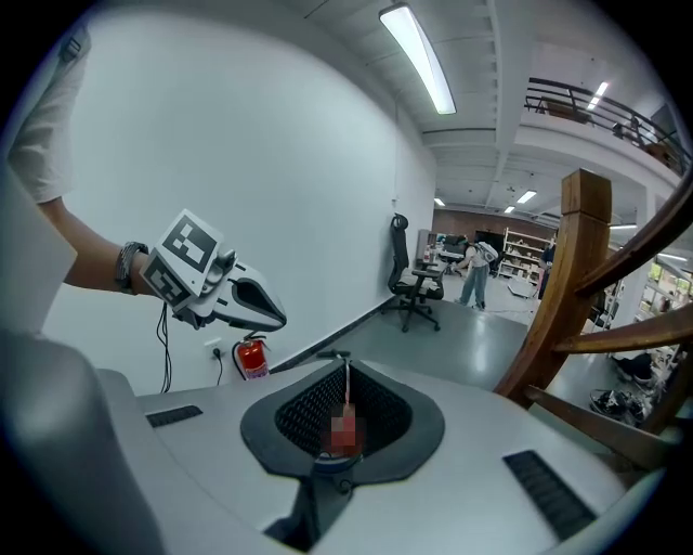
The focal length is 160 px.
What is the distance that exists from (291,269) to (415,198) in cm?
202.1

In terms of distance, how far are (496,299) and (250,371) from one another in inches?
177.48

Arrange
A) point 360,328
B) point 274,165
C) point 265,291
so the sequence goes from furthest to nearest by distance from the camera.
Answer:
1. point 360,328
2. point 274,165
3. point 265,291

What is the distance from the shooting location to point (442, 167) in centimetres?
303.0

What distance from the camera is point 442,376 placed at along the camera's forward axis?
40.27 inches

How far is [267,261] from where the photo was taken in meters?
0.80

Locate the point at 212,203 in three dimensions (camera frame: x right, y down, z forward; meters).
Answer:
(-0.566, -0.319, 0.533)

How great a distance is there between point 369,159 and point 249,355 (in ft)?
5.23

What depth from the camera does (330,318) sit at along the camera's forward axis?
1.30 metres

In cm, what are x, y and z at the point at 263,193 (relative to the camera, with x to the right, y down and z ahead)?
(-40.9, -41.7, 68.8)

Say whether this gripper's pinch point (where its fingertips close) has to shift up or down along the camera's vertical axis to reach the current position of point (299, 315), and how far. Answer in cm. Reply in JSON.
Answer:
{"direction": "down", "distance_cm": 18.6}

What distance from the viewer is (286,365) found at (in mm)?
1020

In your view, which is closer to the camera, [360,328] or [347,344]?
[347,344]

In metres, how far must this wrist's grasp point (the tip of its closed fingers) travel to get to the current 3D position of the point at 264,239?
0.81

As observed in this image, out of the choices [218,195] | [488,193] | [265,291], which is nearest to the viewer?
[265,291]

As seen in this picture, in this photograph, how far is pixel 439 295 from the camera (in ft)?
4.68

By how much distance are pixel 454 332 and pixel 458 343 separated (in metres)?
0.20

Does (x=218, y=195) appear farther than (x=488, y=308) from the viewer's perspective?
No

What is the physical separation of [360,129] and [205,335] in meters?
1.67

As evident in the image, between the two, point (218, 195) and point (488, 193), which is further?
point (488, 193)

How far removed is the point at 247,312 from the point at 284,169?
0.83 m

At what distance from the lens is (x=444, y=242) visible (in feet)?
15.18

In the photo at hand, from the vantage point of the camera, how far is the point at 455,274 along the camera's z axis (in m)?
4.81

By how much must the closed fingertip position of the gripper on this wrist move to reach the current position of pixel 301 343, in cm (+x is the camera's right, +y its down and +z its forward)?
(-33.0, 40.3, 100.9)

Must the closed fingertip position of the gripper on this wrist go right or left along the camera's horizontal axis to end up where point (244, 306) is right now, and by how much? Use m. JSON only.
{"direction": "left", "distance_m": 0.131}

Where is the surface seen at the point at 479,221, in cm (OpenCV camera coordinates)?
(476.0, -211.6, 486.4)

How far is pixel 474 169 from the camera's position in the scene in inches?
105.76
